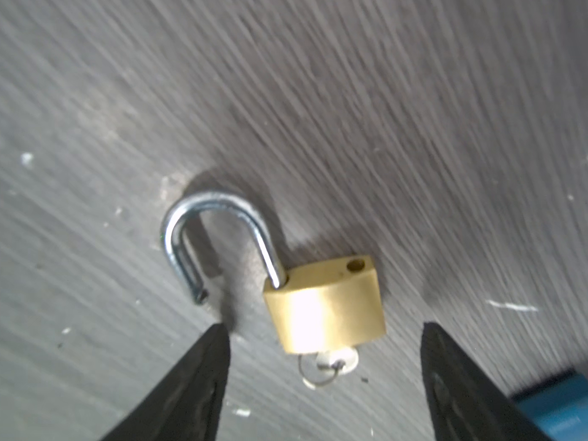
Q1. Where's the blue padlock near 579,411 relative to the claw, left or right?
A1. Measured against the claw, the blue padlock near 579,411 lies right.

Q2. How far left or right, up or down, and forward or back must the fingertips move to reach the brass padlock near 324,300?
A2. My fingers reach the brass padlock near 324,300 once I move 0.1 cm to the right, 2.0 cm up and 0.1 cm back.

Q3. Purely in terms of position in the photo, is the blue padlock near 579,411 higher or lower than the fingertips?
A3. The blue padlock near 579,411 is lower in the photo.

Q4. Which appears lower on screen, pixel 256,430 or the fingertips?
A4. Pixel 256,430 is lower in the image.

